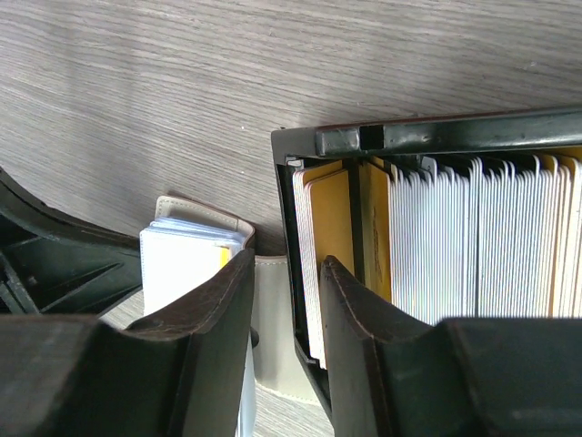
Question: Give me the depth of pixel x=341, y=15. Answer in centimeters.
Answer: Estimated at 16.6 cm.

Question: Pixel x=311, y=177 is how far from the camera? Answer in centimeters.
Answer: Pixel x=311, y=177 sits about 14.0 cm away.

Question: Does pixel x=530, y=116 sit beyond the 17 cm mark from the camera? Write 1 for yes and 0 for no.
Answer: 0

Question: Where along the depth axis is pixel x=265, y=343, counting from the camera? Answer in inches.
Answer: Roughly 8.5 in.

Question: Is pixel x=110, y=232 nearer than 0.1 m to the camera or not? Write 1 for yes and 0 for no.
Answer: 0

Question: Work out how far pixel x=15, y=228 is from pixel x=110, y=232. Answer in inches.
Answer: Looks like 2.1 in.

